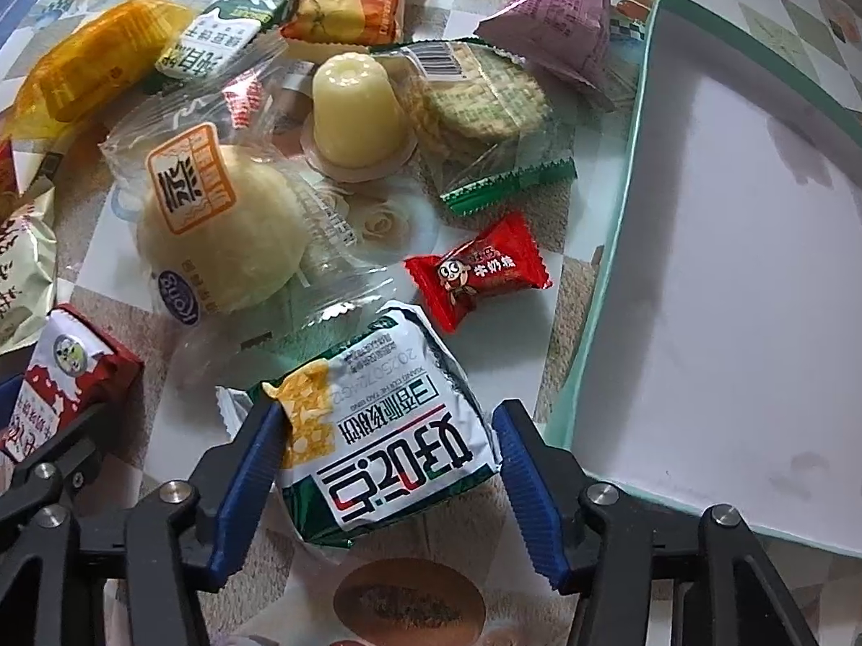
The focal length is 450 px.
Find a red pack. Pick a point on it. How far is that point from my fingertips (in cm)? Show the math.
Where the fingertips would meet: pixel (386, 412), depth ~ 12.9 cm
Red pack: pixel (502, 260), depth ~ 13.9 cm
Forward = object depth - fingertip depth = 13.9 - 12.9 = 1.0 cm
Right of the fingertips ~ 3.7 cm
Down from the fingertips ~ -4.6 cm
Straight-line distance = sqrt(forward**2 + right**2 + down**2) = sqrt(1.0**2 + 3.7**2 + (-4.6)**2) = 6.0 cm
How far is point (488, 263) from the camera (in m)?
0.139
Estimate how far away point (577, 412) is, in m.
0.137
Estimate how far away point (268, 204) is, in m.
0.129
